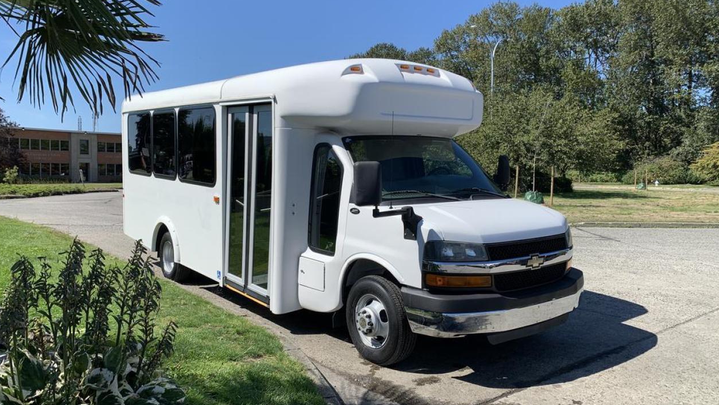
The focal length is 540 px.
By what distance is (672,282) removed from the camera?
8.56 meters

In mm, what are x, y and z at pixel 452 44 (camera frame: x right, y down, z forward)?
(9443, -16018, 55264)

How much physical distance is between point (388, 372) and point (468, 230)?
152 centimetres

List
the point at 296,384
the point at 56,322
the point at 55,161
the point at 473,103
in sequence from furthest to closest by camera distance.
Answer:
the point at 55,161 → the point at 473,103 → the point at 296,384 → the point at 56,322

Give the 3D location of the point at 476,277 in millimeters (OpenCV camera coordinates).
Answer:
(985, 631, 4562)

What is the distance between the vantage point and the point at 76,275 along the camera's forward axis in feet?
9.44

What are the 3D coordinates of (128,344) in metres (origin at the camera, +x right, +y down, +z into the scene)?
(-1.35, 0.83, 3.17)

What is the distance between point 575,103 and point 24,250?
31696mm

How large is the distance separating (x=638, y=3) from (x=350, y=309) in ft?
174

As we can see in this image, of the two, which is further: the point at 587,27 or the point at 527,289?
the point at 587,27

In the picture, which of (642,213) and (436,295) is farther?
(642,213)

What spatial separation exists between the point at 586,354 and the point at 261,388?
10.8 feet

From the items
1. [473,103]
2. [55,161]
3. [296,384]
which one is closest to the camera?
[296,384]

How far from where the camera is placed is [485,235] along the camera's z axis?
177 inches

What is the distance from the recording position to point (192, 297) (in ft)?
22.1

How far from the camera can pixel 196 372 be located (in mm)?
4134

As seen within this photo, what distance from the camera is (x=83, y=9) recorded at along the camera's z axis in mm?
3333

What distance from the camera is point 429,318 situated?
4511mm

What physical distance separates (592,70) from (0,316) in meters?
57.2

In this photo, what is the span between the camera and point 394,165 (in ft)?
17.9

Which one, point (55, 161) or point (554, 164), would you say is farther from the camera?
point (55, 161)

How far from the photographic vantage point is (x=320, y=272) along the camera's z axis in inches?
217

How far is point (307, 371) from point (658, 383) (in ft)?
10.00
